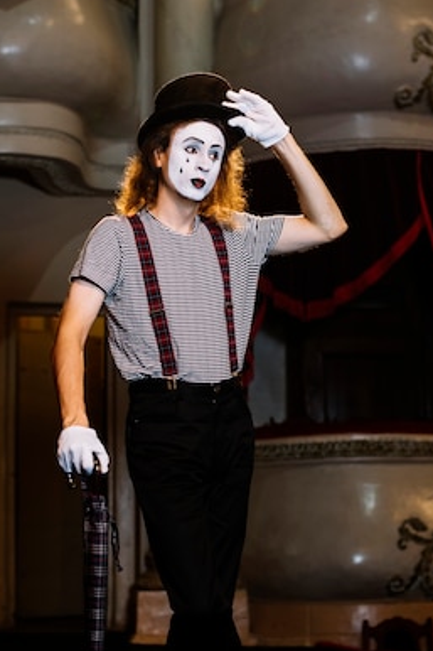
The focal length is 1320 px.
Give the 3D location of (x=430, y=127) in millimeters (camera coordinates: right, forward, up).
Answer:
(1312, 8156, 1213)

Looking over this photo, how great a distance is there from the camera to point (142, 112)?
27.9ft

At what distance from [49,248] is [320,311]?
2095 mm

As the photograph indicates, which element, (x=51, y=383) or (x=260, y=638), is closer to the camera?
(x=260, y=638)

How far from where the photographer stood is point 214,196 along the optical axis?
3.13 metres

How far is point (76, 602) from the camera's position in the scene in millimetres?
9407

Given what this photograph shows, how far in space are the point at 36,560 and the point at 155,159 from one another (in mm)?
6743

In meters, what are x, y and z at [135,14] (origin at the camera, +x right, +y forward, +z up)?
(-0.53, 8.67, 2.02)

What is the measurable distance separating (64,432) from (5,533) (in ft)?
20.7

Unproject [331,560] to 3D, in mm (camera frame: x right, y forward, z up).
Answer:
(651, 7484, -1335)

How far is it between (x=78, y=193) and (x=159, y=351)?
20.2 feet

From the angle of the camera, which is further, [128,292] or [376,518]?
[376,518]

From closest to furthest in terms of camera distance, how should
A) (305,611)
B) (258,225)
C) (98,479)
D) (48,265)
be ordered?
1. (98,479)
2. (258,225)
3. (305,611)
4. (48,265)

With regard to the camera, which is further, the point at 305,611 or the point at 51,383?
the point at 51,383

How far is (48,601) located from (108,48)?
3.87 m

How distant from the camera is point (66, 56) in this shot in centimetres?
798

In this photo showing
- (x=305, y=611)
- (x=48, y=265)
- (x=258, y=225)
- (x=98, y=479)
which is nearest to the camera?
(x=98, y=479)

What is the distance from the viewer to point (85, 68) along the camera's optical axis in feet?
26.5

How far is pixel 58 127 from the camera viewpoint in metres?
8.13

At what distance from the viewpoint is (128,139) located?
8758 millimetres

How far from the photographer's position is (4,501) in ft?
28.5

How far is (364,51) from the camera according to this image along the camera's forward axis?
26.0ft

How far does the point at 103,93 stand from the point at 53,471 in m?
2.83
